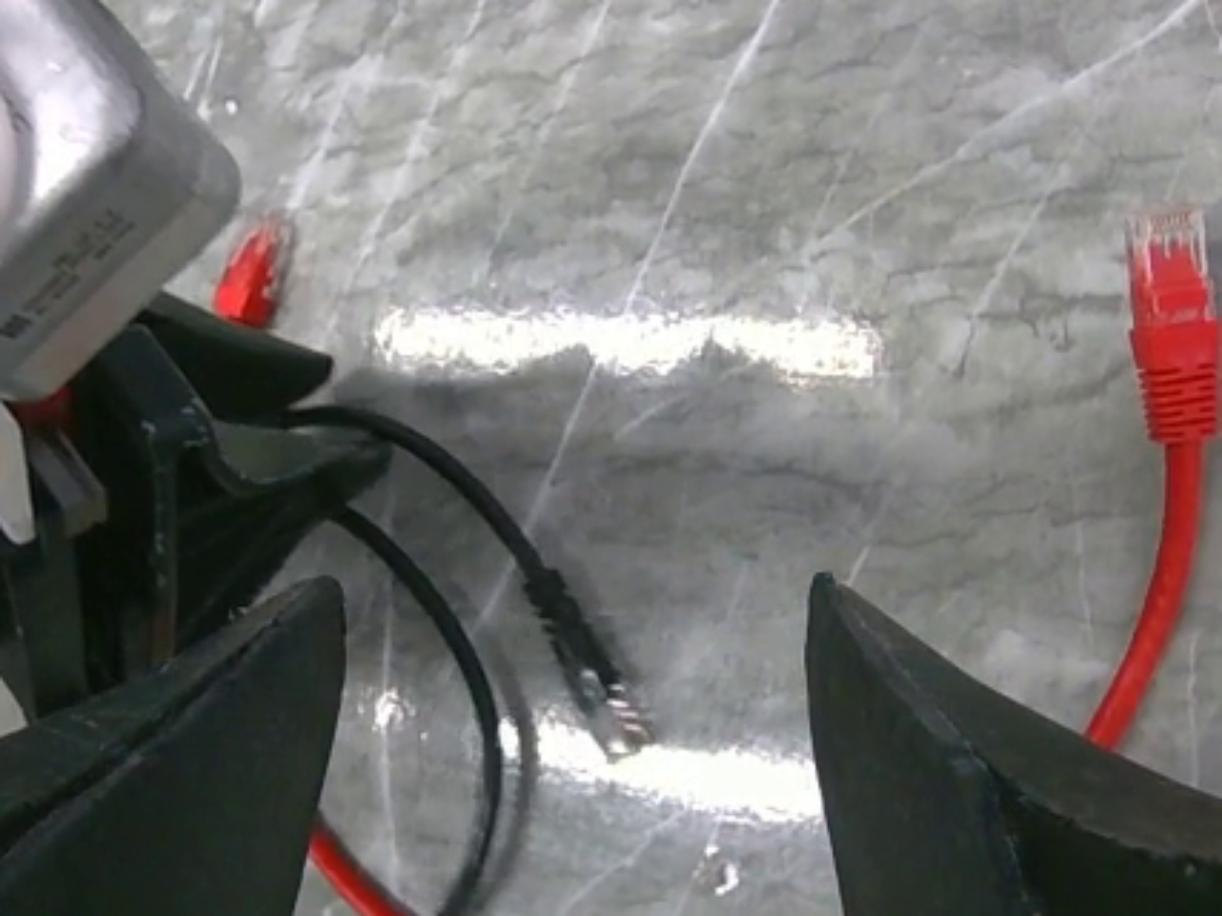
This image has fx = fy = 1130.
To grasp the red plug at 1174,336, what opening width is needed? (Unit: mm) Roughly is fine. Reply in plain English. That'd be about 14 millimeters.
i need the depth for the red plug at 1174,336
(Unit: mm) Roughly is fine. Reply in plain English. Roughly 203 millimeters from the viewpoint.
